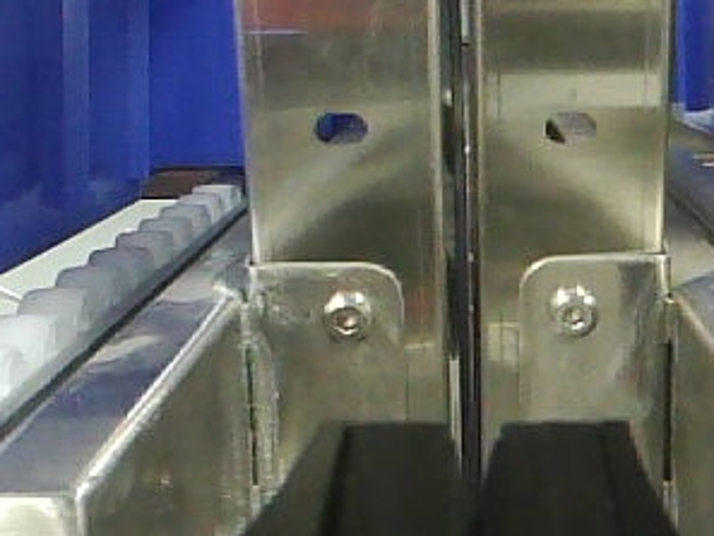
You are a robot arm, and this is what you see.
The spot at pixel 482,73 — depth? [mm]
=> 286 millimetres or so.
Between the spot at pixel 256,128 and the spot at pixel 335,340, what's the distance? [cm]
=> The distance is about 5.8 centimetres.
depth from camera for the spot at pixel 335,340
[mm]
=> It's roughly 305 millimetres from the lens.
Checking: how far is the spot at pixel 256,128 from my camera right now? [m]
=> I'd estimate 0.285 metres.
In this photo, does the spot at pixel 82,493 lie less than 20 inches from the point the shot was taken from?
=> Yes
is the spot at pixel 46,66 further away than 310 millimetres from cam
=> Yes
